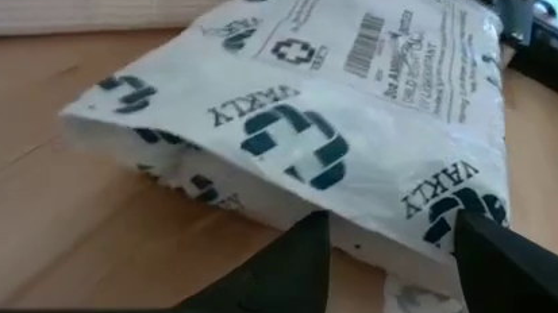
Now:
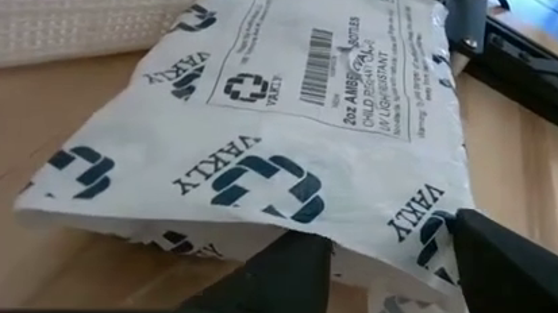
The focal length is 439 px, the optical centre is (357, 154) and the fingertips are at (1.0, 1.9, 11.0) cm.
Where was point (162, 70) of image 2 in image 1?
[217, 27]
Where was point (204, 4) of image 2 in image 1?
out of view
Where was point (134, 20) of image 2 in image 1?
out of view
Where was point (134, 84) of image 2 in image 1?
[188, 34]
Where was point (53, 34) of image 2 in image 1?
[139, 1]
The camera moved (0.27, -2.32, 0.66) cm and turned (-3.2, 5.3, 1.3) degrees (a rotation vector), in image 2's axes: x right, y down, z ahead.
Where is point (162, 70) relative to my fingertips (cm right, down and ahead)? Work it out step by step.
In image 1: (217, 27)
Lens distortion: small
Corrected for the turn = (217, 27) rotated by (3.2, -5.3, -1.3) degrees = (164, -1)
Shift in y = -1 - 70 = -71 px
Pixels from centre = -1 - 154 = -155 px
Depth = (focal length * move down - pixels from centre * move ahead) / shift = (439 * (-2.32) - (-155) * 0.66) / (-71) = (-1018.48 - (-102.3)) / (-71) = -916.18 / (-71) = 12.9 cm
Right of the camera = (x - centre x) * depth / focal length = (162 - 357) * 12.9 / 439 = -5.7 cm
Down from the camera = (y - centre y) * depth / focal length = (70 - 154) * 12.9 / 439 = -2.5 cm
Offset = (right, down, depth) - fingertips = (-5.7, -2.5, 12.9) - (1.0, 1.9, 11.0) = (-6.7, -4.4, 1.9) cm
Is that point where the fingertips would close? no
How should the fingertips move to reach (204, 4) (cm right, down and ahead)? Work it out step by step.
In image 1: out of view, so can't triangulate
Depth by eye ~ 15.9 cm
Right of the camera = (x - centre x) * depth / focal length = (204 - 357) * 15.9 / 439 = -5.5 cm
Down from the camera = (y - centre y) * depth / focal length = (4 - 154) * 15.9 / 439 = -5.4 cm
Offset = (right, down, depth) - fingertips = (-5.5, -5.4, 15.9) - (1.0, 1.9, 11.0) = (-6.5, -7.3, 4.9) cm
Is that point where the fingertips would close? no
